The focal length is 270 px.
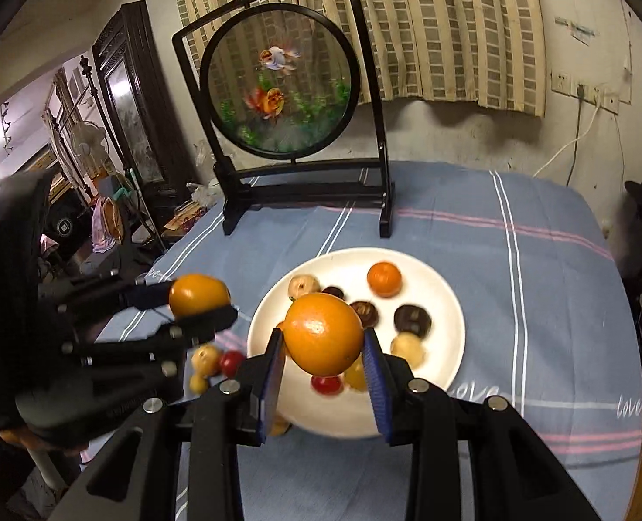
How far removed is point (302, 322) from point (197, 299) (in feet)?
0.259

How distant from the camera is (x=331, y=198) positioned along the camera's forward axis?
50.9cm

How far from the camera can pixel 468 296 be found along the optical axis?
310mm

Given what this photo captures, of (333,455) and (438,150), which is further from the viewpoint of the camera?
(438,150)

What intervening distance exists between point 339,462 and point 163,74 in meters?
1.807

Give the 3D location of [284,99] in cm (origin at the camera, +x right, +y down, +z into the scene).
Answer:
(-6.3, -27.3, 39.4)

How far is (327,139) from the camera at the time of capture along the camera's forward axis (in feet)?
1.399

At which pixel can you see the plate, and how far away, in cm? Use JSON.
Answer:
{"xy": [440, 301], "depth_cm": 30.1}

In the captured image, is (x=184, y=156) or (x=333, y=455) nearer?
(x=333, y=455)

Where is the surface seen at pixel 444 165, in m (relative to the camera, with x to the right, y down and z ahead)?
(0.282, -0.221, 0.543)

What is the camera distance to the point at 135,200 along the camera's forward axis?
5.548 feet

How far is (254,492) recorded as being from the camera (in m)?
0.198

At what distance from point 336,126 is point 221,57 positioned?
252mm

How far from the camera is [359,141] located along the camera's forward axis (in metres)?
1.050

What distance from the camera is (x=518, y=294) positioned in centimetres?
28.2

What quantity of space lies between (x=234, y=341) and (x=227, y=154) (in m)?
1.317

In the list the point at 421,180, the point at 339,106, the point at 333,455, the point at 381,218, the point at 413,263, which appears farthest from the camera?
the point at 421,180

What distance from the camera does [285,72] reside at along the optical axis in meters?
0.353
